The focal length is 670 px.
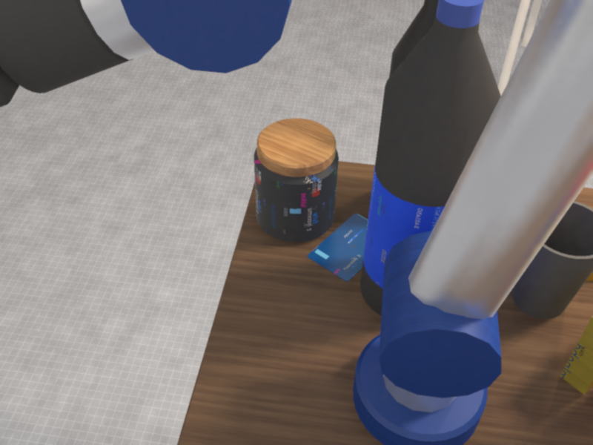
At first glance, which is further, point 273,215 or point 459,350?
point 273,215

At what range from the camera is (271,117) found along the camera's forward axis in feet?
7.34

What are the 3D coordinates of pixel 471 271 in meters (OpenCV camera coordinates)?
(0.109, 0.031, 0.416)

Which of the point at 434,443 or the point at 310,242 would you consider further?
the point at 310,242

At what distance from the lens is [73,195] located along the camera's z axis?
6.419ft

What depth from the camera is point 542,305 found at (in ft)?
2.07

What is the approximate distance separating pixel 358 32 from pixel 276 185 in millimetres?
2128

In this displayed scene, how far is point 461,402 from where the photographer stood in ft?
1.78

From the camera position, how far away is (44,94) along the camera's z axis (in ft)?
7.59

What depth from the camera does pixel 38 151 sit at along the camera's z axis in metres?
2.10

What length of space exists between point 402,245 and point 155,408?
3.657ft

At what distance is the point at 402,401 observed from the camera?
53.9cm

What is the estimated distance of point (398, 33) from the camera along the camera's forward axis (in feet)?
8.67

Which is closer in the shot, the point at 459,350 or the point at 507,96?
the point at 507,96

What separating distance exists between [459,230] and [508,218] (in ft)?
0.12

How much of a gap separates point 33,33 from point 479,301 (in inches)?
12.19

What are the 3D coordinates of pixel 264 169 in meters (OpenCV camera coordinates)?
(-0.031, -0.052, 0.659)
